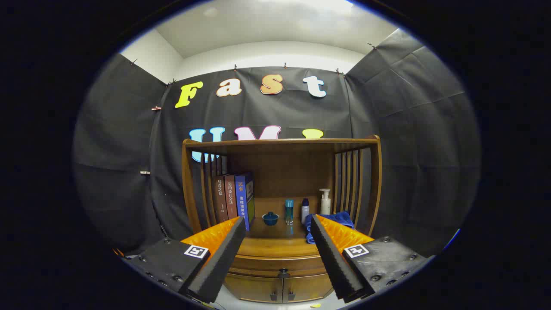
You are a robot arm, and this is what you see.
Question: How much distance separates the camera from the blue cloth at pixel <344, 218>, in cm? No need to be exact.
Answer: Approx. 45 cm

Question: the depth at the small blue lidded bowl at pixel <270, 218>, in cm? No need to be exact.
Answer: Approx. 56 cm

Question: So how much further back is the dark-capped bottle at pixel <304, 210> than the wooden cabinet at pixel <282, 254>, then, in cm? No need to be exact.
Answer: Approx. 24 cm

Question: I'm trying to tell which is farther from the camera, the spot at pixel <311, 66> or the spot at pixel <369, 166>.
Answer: The spot at pixel <311, 66>

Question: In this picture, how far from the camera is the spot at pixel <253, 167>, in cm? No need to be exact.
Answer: Approx. 69 cm

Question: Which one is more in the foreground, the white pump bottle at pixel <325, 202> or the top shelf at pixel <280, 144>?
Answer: The top shelf

